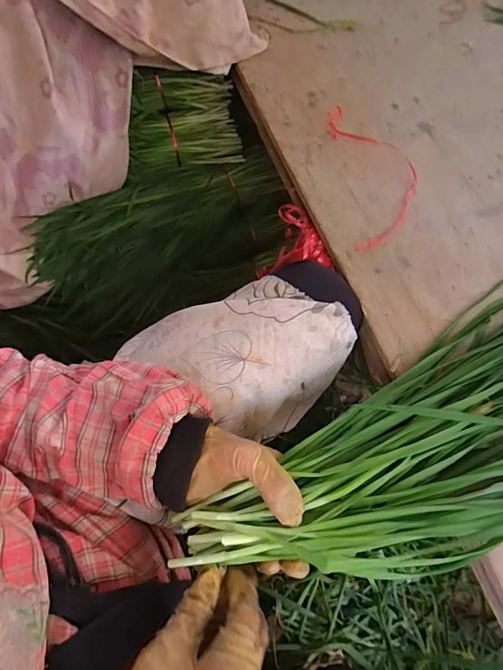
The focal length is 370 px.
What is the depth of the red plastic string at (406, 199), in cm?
46.8
